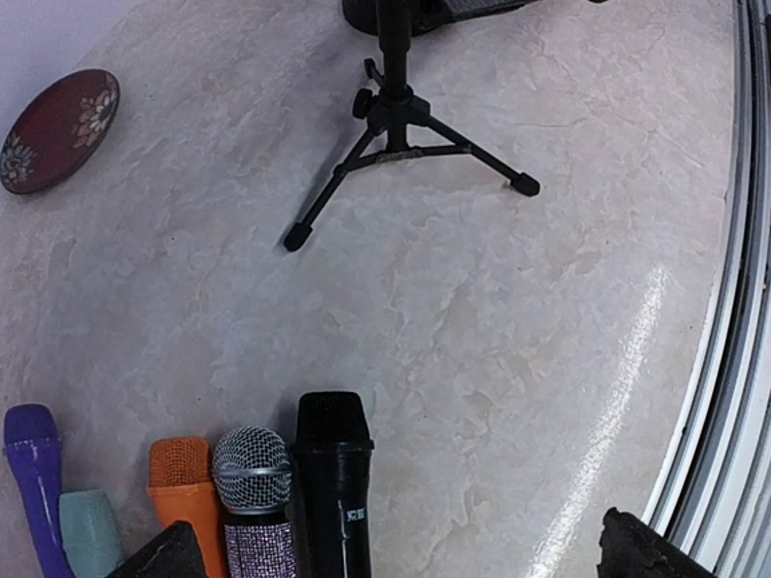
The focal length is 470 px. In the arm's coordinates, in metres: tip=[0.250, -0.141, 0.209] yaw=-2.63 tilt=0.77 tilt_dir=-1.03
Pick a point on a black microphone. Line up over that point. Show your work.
Black microphone: pixel (333, 447)
Where the gripper would land: (410, 492)
Error right in the picture ≈ -0.041 m
Error up in the picture ≈ 0.029 m
Picture right, in the arm's axes = (cos(yaw), sin(yaw)) = (cos(-2.63), sin(-2.63)) = (-0.872, -0.490)
Picture up, in the arm's axes = (-sin(yaw), cos(yaw)) = (0.490, -0.872)
Move = error right × picture right + error up × picture up = -0.041 × (-0.872, -0.490) + 0.029 × (0.490, -0.872) = (0.050, -0.005) m
New position = tip + move = (0.250, -0.141) + (0.050, -0.005) = (0.300, -0.146) m
Length of the move = √(0.050² + (-0.005)²) = 0.050 m
Already lined up (within 0.02 m)? 0.050 ≥ 0.02, so no
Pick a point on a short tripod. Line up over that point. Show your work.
Short tripod: pixel (396, 107)
Where the gripper would land: (410, 492)
Error right in the picture ≈ -0.003 m
Error up in the picture ≈ 0.242 m
Picture right, in the arm's axes = (cos(yaw), sin(yaw)) = (cos(-2.63), sin(-2.63)) = (-0.872, -0.490)
Picture up, in the arm's axes = (-sin(yaw), cos(yaw)) = (0.490, -0.872)
Move = error right × picture right + error up × picture up = -0.003 × (-0.872, -0.490) + 0.242 × (0.490, -0.872) = (0.121, -0.210) m
New position = tip + move = (0.250, -0.141) + (0.121, -0.210) = (0.371, -0.351) m
Length of the move = √(0.121² + (-0.210)²) = 0.242 m
Already lined up (within 0.02 m)? 0.242 ≥ 0.02, so no
